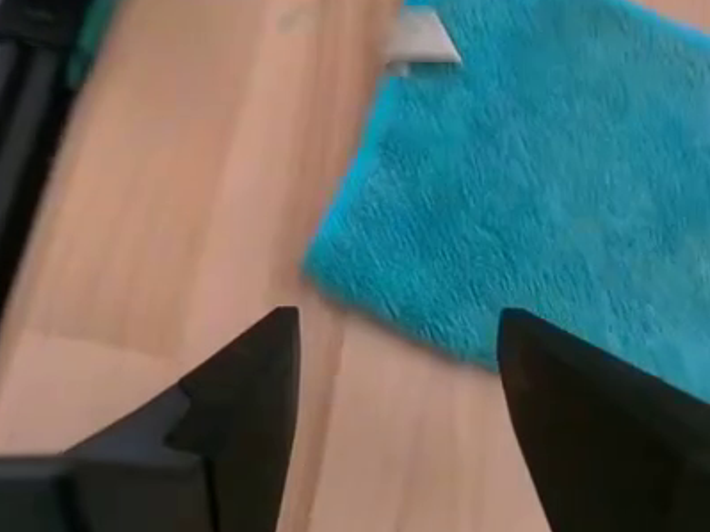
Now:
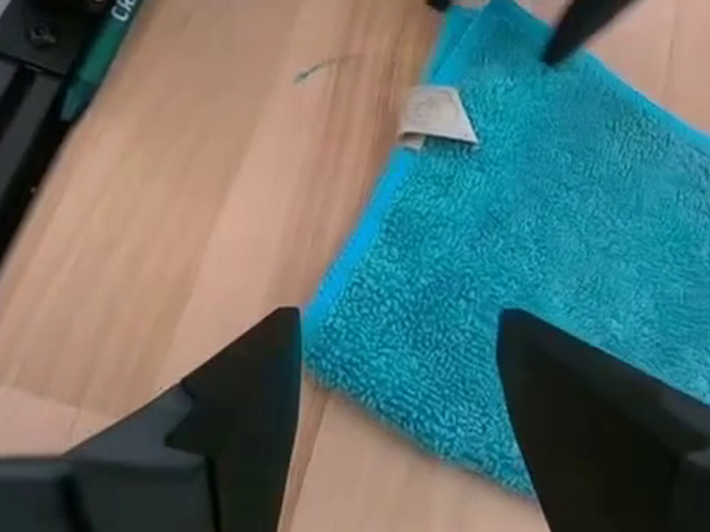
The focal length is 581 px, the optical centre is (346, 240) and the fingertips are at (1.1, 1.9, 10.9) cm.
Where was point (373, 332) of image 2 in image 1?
[381, 249]
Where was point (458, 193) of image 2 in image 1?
[448, 111]
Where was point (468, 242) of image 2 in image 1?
[464, 158]
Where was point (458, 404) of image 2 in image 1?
[469, 308]
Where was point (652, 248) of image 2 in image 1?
[644, 144]
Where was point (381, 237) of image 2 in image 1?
[380, 162]
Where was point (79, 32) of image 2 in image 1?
[72, 5]
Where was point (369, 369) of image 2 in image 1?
[381, 282]
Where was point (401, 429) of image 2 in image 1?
[417, 335]
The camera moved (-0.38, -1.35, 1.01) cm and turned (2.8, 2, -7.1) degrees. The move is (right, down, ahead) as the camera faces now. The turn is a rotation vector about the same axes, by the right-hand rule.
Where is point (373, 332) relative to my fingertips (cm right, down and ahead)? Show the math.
Same point in image 1: (381, 249)
Lens distortion: small
Without the rotation = (381, 249) rotated by (-2.8, -2, 7.1) degrees = (358, 280)
Disparity in y = 280 - 332 = -52 px
Pixels from centre = 280 - 240 = 40 px
Depth = (focal length * move down - pixels from centre * move ahead) / disparity = (581 * (-1.35) - 40 * 1.01) / (-52) = (-784.35 - 40.4) / (-52) = -824.75 / (-52) = 15.9 cm
Right of the camera = (x - centre x) * depth / focal length = (373 - 346) * 15.9 / 581 = 0.7 cm
Down from the camera = (y - centre y) * depth / focal length = (332 - 240) * 15.9 / 581 = 2.5 cm
From the fingertips = (right, down, depth) - fingertips = (0.7, 2.5, 15.9) - (1.1, 1.9, 10.9) = (-0.4, 0.6, 5.0) cm
Between the fingers? no
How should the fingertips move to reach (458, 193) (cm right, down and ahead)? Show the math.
Same point in image 1: (448, 111)
Lens distortion: small
Without the rotation = (448, 111) rotated by (-2.8, -2, 7.1) degrees = (440, 153)
Disparity in y = 153 - 193 = -40 px
Pixels from centre = 153 - 240 = -87 px
Depth = (focal length * move down - pixels from centre * move ahead) / disparity = (581 * (-1.35) - (-87) * 1.01) / (-40) = (-784.35 - (-87.87)) / (-40) = -696.48 / (-40) = 17.4 cm
Right of the camera = (x - centre x) * depth / focal length = (458 - 346) * 17.4 / 581 = 3.4 cm
Down from the camera = (y - centre y) * depth / focal length = (193 - 240) * 17.4 / 581 = -1.4 cm
From the fingertips = (right, down, depth) - fingertips = (3.4, -1.4, 17.4) - (1.1, 1.9, 10.9) = (2.3, -3.3, 6.5) cm
Between the fingers? no
